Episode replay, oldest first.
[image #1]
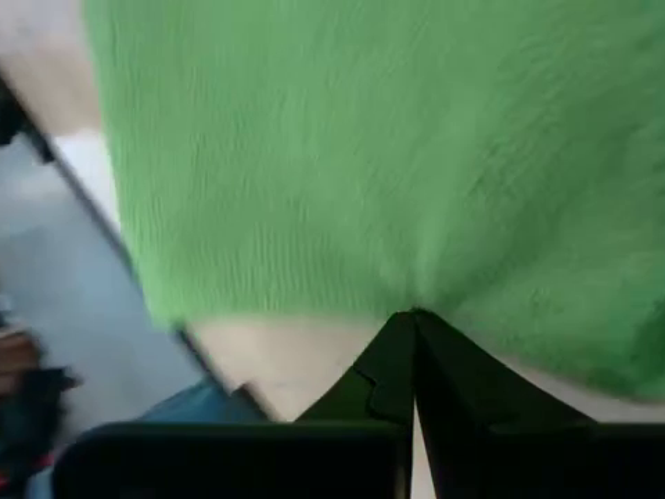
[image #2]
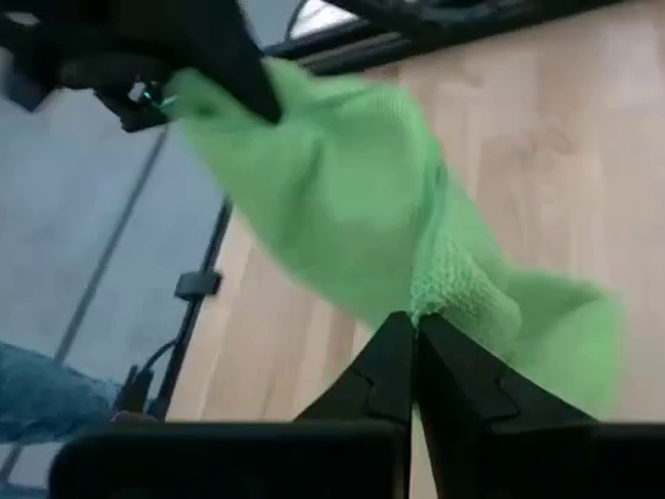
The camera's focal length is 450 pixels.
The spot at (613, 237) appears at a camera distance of 29.9 cm.
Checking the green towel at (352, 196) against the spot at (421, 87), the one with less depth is the green towel at (352, 196).
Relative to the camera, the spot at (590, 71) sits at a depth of 37.0 cm.
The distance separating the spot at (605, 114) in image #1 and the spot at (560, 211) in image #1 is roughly 1.8 cm.
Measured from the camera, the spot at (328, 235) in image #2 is 18.4 cm away.
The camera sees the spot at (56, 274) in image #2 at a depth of 240.5 cm.
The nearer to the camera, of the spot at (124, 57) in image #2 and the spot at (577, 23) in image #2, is the spot at (124, 57) in image #2.
